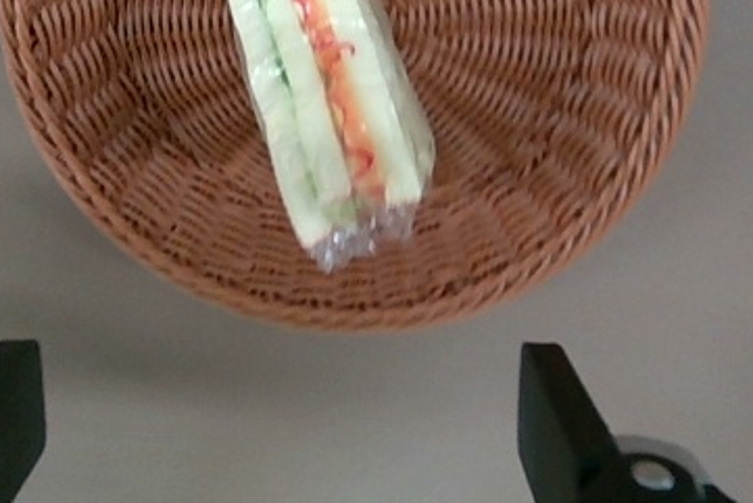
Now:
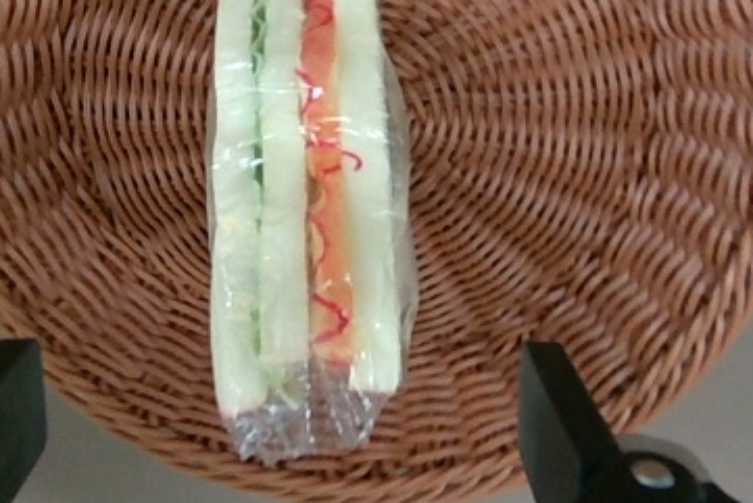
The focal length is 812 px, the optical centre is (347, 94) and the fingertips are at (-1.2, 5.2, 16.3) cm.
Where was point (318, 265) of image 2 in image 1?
[343, 128]
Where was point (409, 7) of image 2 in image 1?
out of view
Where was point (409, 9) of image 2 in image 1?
out of view
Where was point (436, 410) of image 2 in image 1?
[485, 232]
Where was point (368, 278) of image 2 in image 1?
[378, 125]
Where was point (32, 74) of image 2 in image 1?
[101, 63]
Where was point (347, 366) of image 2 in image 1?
[381, 190]
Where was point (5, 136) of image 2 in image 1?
[97, 115]
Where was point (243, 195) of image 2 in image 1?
[276, 95]
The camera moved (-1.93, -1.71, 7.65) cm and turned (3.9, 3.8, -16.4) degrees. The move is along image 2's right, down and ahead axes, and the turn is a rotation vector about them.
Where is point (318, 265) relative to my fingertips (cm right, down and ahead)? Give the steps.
Same point in image 1: (343, 128)
Lens distortion: small
Corrected for the turn = (343, 128) rotated by (-3.9, -3.8, 16.4) degrees = (272, 173)
Disparity in y = 173 - 265 = -92 px
Pixels from centre = 173 - 94 = 79 px
Depth = (focal length * move down - pixels from centre * move ahead) / disparity = (812 * (-1.71) - 79 * 7.65) / (-92) = (-1388.52 - 604.35) / (-92) = -1992.87 / (-92) = 21.7 cm
Right of the camera = (x - centre x) * depth / focal length = (318 - 347) * 21.7 / 812 = -0.8 cm
Down from the camera = (y - centre y) * depth / focal length = (265 - 94) * 21.7 / 812 = 4.6 cm
From the fingertips = (right, down, depth) - fingertips = (-0.8, 4.6, 21.7) - (-1.2, 5.2, 16.3) = (0.4, -0.6, 5.4) cm
Is that point where the fingertips would close? no
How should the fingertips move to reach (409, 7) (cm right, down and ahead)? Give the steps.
Same point in image 1: out of view, so can't triangulate
Depth by eye: about 29.0 cm
Right of the camera = (x - centre x) * depth / focal length = (409 - 347) * 29.0 / 812 = 2.2 cm
Down from the camera = (y - centre y) * depth / focal length = (7 - 94) * 29.0 / 812 = -3.1 cm
From the fingertips = (right, down, depth) - fingertips = (2.2, -3.1, 29.0) - (-1.2, 5.2, 16.3) = (3.4, -8.3, 12.7) cm
Is that point where the fingertips would close? no
